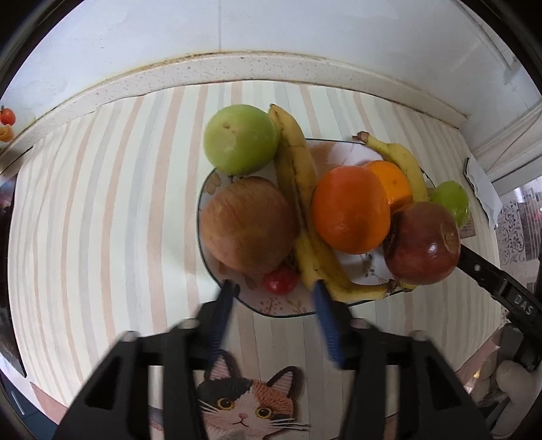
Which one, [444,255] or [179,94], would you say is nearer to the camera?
[444,255]

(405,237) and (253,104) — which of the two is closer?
(405,237)

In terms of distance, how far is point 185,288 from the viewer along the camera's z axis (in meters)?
0.171

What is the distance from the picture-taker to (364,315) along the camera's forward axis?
185mm

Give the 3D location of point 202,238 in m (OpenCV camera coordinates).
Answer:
(-0.046, 0.005, 0.132)

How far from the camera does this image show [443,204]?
0.534 ft

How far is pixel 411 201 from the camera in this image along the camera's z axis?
0.531 ft

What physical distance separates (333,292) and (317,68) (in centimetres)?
28.9

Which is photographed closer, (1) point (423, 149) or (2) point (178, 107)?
(2) point (178, 107)

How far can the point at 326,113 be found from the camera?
0.240 m

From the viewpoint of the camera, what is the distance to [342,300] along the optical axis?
14.7cm

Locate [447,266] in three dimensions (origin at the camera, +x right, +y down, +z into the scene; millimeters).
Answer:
(120, 25, 103)

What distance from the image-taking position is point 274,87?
0.240m

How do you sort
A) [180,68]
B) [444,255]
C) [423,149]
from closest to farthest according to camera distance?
[444,255], [180,68], [423,149]

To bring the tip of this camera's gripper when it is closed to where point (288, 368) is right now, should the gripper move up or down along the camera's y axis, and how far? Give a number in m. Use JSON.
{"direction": "down", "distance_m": 0.096}

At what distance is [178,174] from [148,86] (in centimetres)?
16.9

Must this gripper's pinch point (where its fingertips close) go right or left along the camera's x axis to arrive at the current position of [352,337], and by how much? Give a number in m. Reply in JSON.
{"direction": "right", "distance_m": 0.032}

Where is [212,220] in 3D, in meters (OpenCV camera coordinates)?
(-0.035, -0.006, 0.119)

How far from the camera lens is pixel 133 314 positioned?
0.157 metres

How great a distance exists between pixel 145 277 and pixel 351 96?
0.359 meters

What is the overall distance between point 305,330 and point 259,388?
74mm

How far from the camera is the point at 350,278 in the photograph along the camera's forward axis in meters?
0.180

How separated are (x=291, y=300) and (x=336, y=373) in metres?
0.103

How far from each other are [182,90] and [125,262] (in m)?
0.233

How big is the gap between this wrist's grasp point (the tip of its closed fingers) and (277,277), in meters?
0.022

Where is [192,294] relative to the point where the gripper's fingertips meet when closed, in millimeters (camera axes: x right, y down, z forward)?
(-71, 23, 40)

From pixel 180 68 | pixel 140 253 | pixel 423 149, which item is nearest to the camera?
pixel 140 253
